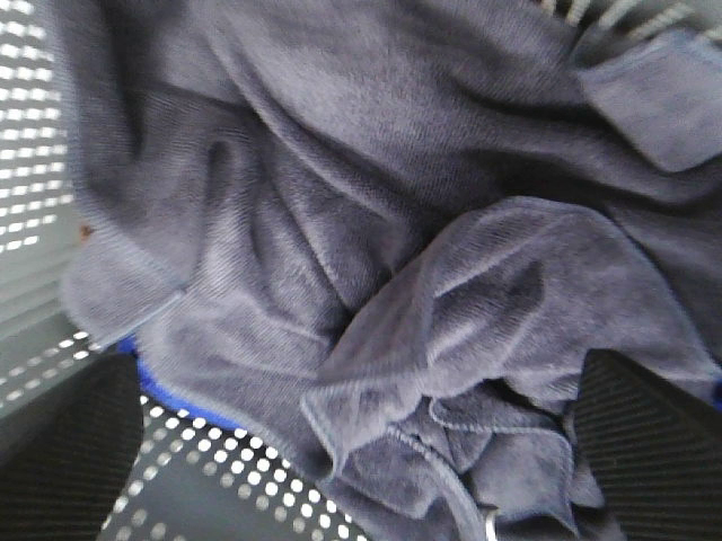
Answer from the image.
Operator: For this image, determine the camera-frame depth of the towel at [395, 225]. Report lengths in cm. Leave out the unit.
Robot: 21.7
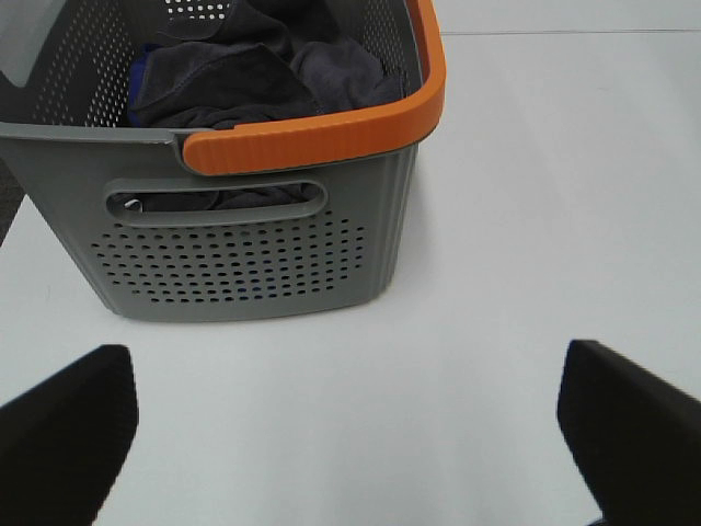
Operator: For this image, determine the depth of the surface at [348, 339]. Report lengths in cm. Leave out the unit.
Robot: 40.3
